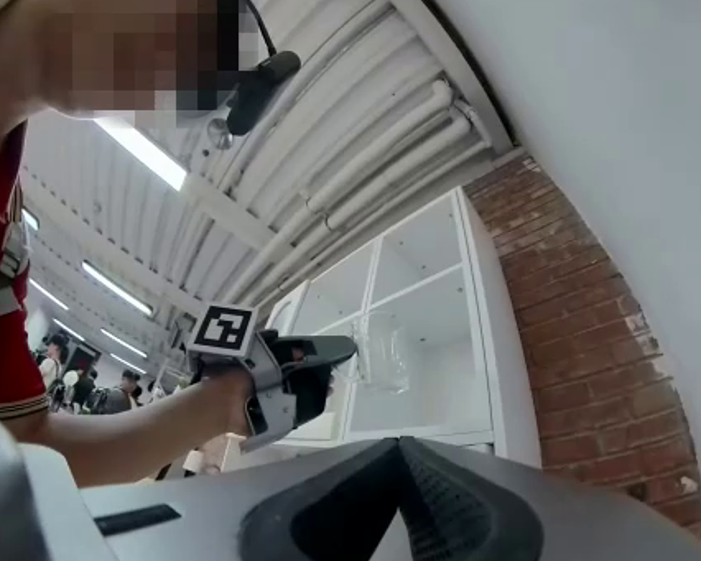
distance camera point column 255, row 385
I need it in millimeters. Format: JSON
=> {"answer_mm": 234}
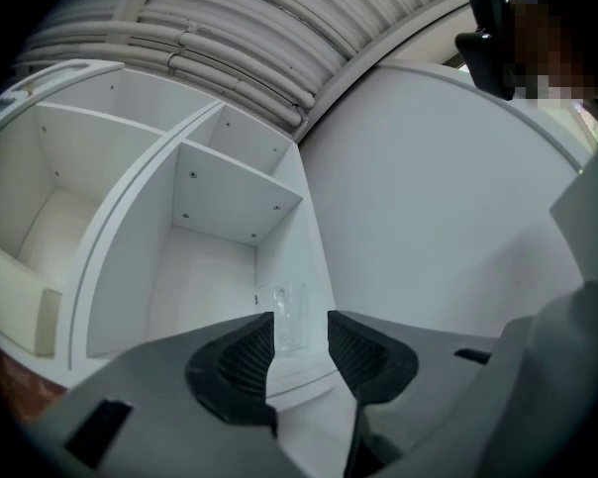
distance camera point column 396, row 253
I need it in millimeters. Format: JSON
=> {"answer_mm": 454}
